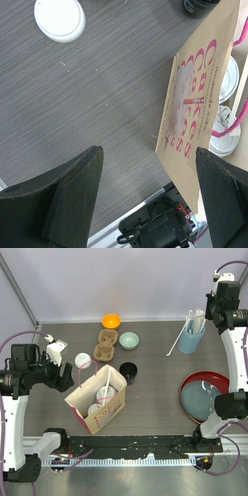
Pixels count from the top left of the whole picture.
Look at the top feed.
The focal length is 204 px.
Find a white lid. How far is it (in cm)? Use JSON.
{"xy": [60, 18], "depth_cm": 37.6}
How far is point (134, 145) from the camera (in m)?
0.434
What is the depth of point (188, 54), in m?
0.299
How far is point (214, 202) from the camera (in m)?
0.106
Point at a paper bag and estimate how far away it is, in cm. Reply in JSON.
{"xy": [191, 111], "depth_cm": 24.3}
